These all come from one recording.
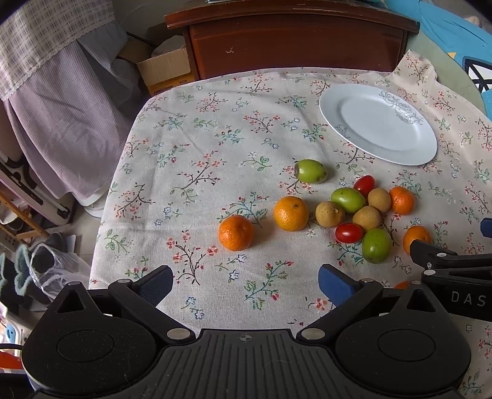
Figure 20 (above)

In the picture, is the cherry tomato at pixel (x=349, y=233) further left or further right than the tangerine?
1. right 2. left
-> 1
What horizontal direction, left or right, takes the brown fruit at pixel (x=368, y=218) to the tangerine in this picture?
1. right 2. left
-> 2
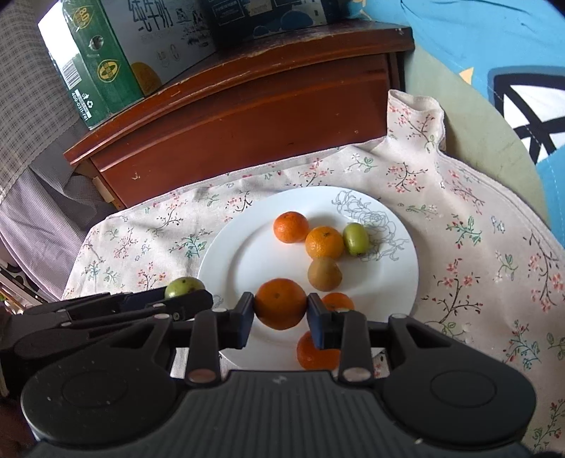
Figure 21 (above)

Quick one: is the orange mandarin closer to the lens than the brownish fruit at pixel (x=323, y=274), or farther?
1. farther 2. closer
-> 2
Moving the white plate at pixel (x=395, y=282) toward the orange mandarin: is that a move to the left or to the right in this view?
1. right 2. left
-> 2
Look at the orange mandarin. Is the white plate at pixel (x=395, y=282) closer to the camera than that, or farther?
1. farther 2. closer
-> 1
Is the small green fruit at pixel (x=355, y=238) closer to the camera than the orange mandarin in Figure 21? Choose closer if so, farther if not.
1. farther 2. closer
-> 1
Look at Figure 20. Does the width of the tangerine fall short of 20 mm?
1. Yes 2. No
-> 2
